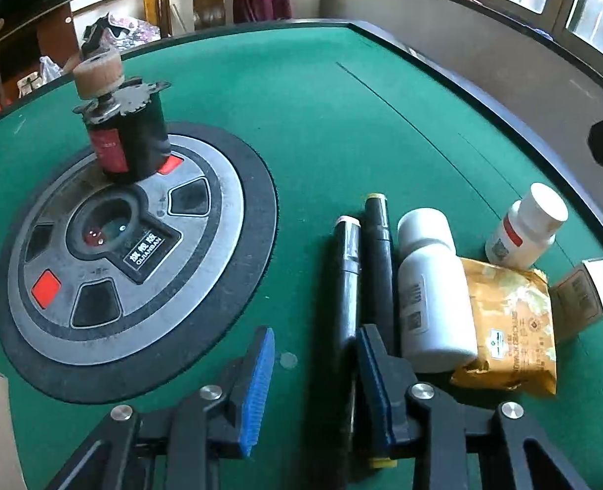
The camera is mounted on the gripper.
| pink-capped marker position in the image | (341, 367) |
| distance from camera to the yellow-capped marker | 14 cm. |
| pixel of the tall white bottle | (429, 287) |
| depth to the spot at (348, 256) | 15 cm. |
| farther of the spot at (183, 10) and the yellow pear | Not in this picture. |
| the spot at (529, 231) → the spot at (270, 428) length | 16 cm. |
